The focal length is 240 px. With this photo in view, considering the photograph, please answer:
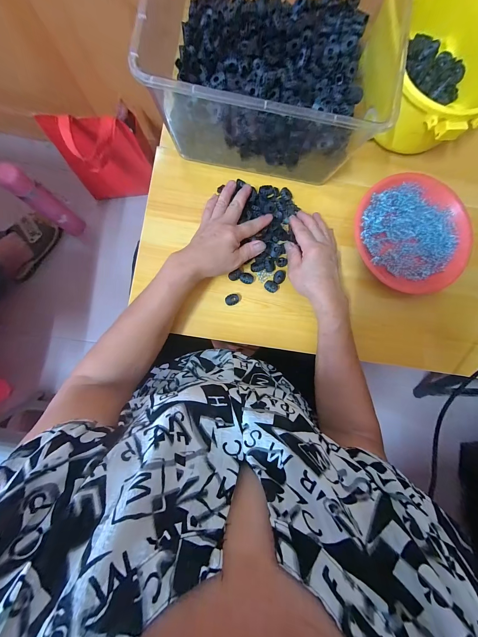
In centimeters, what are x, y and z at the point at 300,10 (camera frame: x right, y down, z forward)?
(9.1, -45.6, 35.8)

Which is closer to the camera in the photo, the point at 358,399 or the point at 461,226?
the point at 358,399

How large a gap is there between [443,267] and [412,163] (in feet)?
0.697

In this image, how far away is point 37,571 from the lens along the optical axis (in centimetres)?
12.8

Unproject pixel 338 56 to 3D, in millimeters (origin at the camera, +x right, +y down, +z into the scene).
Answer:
(148, -387, 358)

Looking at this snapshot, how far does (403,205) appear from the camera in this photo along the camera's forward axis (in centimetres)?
39.9

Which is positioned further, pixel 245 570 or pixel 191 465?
pixel 191 465

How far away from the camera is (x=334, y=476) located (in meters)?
0.209

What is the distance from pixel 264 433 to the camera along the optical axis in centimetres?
22.2

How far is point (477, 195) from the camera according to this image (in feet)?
1.457

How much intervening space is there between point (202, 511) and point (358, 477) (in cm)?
13.9

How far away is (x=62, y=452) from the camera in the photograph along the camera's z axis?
0.613 ft

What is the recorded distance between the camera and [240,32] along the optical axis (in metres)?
0.335

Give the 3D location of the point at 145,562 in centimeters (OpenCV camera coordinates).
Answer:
(-5.1, 13.4, 13.3)

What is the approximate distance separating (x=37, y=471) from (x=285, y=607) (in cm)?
17.6

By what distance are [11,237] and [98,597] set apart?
0.958 m

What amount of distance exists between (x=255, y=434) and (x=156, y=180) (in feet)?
1.295

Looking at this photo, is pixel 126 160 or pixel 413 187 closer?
pixel 413 187

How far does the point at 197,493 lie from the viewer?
171 mm

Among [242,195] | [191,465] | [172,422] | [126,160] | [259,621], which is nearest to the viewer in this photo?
[259,621]

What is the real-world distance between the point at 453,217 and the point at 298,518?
0.495 m

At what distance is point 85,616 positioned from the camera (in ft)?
0.372

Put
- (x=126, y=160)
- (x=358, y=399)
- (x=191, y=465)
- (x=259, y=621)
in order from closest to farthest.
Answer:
(x=259, y=621)
(x=191, y=465)
(x=358, y=399)
(x=126, y=160)
